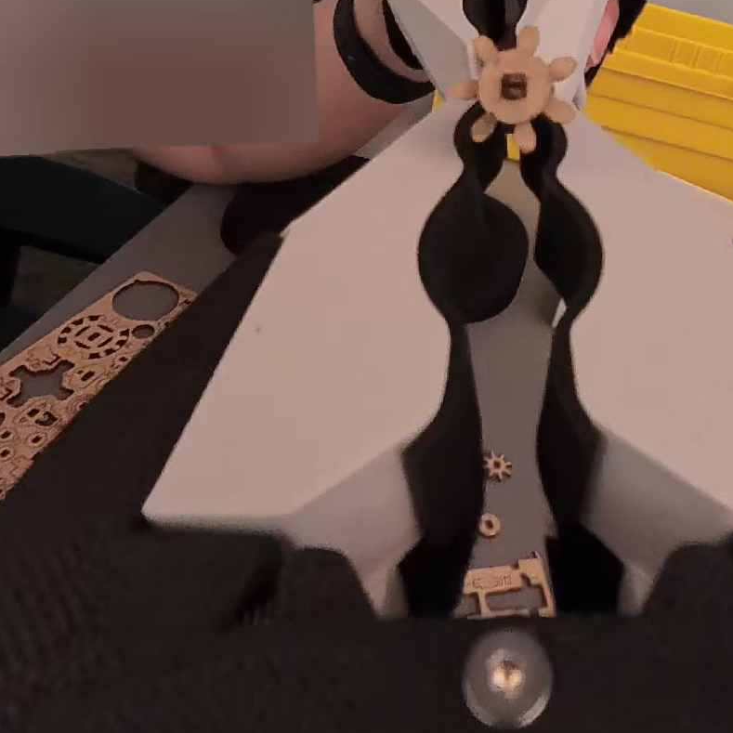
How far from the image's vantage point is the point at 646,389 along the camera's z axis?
0.074m

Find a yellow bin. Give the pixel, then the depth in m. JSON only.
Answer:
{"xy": [699, 114], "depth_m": 0.493}

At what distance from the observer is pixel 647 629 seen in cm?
5.7

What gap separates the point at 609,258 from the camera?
0.088m

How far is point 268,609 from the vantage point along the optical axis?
0.228ft

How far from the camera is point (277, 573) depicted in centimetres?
7.0

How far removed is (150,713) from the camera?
0.199 ft

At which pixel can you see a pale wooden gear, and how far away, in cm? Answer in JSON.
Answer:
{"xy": [487, 98], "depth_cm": 10.7}

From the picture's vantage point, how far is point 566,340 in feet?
0.263

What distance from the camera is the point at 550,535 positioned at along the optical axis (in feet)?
1.152
